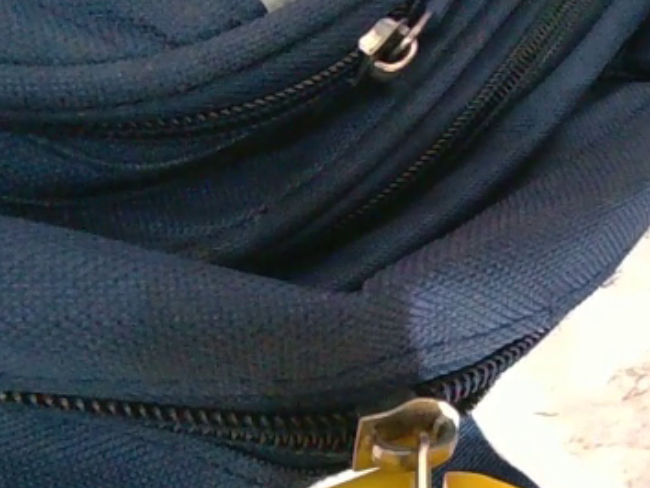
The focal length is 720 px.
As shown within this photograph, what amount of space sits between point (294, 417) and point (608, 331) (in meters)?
0.171

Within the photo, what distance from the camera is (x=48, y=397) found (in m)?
0.089

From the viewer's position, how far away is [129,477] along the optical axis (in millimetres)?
96

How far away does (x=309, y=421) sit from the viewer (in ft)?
0.290

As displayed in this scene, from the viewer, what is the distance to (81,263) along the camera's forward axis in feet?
0.292

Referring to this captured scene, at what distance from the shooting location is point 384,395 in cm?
8.7

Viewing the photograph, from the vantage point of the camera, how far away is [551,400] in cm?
21.5

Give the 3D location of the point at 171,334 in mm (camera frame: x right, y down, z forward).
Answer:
(-18, 11, 88)

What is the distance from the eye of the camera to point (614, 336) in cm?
22.9

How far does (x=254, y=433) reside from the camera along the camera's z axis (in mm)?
88

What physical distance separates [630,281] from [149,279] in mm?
194

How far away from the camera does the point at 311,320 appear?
8.7 centimetres

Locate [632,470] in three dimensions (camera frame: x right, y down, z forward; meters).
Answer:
(0.100, 0.074, 0.219)

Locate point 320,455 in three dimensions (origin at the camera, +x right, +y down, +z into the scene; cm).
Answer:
(-0.1, 2.7, 9.1)
